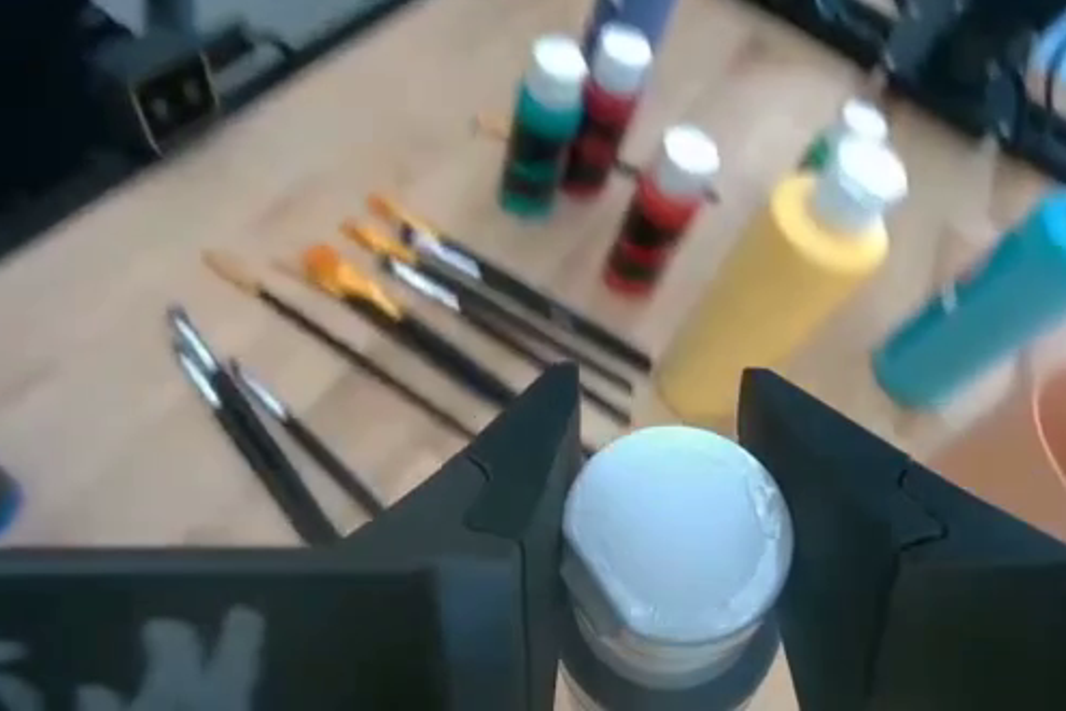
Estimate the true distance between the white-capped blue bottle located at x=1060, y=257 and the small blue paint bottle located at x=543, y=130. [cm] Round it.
About 25 centimetres.
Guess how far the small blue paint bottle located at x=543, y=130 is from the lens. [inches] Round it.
About 14 inches.
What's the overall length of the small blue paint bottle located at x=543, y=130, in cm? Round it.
About 10 centimetres.
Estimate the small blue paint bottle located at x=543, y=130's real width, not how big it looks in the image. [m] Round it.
About 0.03 metres.
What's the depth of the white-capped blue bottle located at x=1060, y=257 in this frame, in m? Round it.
About 0.30 metres.
